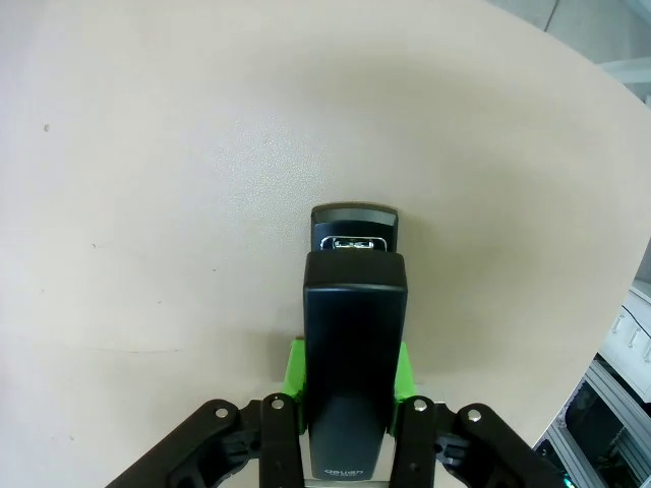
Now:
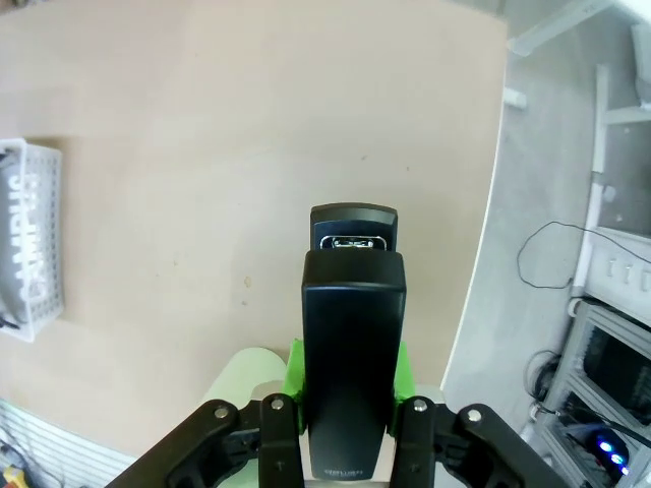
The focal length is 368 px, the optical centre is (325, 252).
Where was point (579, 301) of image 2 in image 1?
hidden
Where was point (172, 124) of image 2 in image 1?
[21, 256]
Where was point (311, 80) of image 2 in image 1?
[264, 221]
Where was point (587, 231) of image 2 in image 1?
hidden
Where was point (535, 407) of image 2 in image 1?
hidden
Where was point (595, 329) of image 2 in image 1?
[585, 385]
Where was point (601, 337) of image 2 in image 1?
[590, 393]
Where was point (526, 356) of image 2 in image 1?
hidden
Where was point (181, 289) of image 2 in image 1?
[82, 462]
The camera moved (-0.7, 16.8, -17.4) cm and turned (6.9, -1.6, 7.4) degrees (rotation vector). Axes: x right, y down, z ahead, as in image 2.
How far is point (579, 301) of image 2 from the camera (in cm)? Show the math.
Match in image 1: hidden, so can't triangulate
Depth by eye ≈ 122.1 cm
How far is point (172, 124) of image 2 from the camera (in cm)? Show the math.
Match in image 1: (21, 256)
Lens distortion: too large to triangulate
Depth by eye ≈ 32.7 cm
